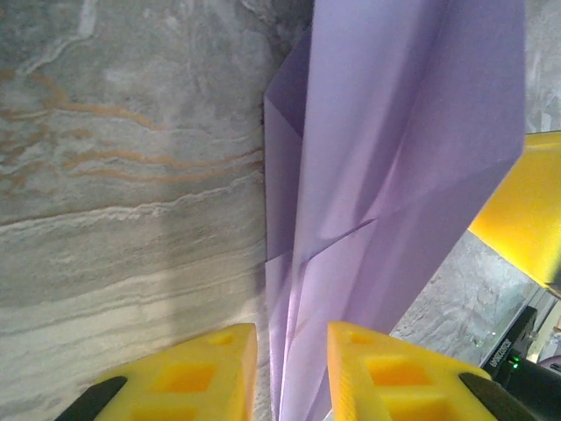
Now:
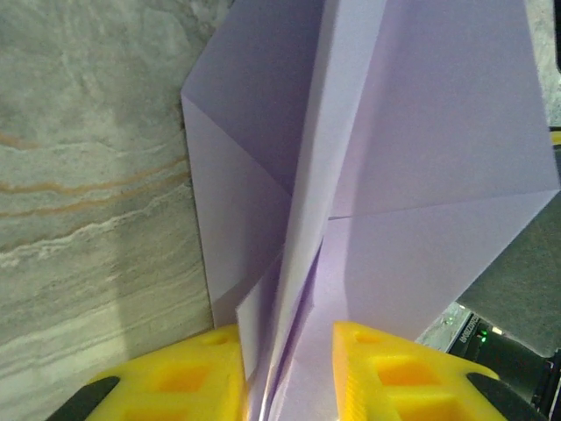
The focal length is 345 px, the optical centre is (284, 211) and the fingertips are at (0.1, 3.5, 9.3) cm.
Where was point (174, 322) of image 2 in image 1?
[239, 288]
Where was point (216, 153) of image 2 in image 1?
[286, 146]
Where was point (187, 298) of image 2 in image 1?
[250, 269]
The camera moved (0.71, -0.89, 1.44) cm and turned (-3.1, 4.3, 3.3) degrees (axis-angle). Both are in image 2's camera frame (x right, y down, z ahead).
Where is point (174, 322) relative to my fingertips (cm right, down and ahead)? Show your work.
Same point in image 1: (239, 288)
Lens distortion: small
Corrected for the turn = (239, 288) rotated by (3.1, -4.3, -3.3) degrees = (217, 273)
Parallax in y = 273 - 322 = -49 px
Pixels from centre = 273 - 211 = 62 px
Depth = (focal length * move down - pixels from centre * move ahead) / parallax = (345 * (-0.89) - 62 * 1.44) / (-49) = (-307.05 - 89.28) / (-49) = -396.33 / (-49) = 8.1 cm
Right of the camera = (x - centre x) * depth / focal length = (174 - 284) * 8.1 / 345 = -2.6 cm
Down from the camera = (y - centre y) * depth / focal length = (322 - 211) * 8.1 / 345 = 2.6 cm
From the fingertips = (right, down, depth) - fingertips = (-2.6, 2.6, 8.1) - (0.1, 3.5, 9.3) = (-2.7, -0.9, -1.2) cm
Would closing now pinch that exact spot? maybe
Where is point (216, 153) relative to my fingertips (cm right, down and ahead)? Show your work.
Same point in image 1: (286, 146)
Lens distortion: small
Corrected for the turn = (286, 146) rotated by (3.1, -4.3, -3.3) degrees = (256, 127)
Parallax in x = 256 - 216 = 40 px
Pixels from centre = 256 - 284 = -28 px
Depth = (focal length * move right - pixels from centre * move ahead) / parallax = (345 * 0.71 - (-28) * 1.44) / 40 = (244.95 - (-40.32)) / 40 = 285.27 / 40 = 7.1 cm
Right of the camera = (x - centre x) * depth / focal length = (216 - 284) * 7.1 / 345 = -1.4 cm
Down from the camera = (y - centre y) * depth / focal length = (153 - 211) * 7.1 / 345 = -1.2 cm
From the fingertips = (right, down, depth) - fingertips = (-1.4, -1.2, 7.1) - (0.1, 3.5, 9.3) = (-1.5, -4.7, -2.2) cm
Would closing now pinch that exact spot? no
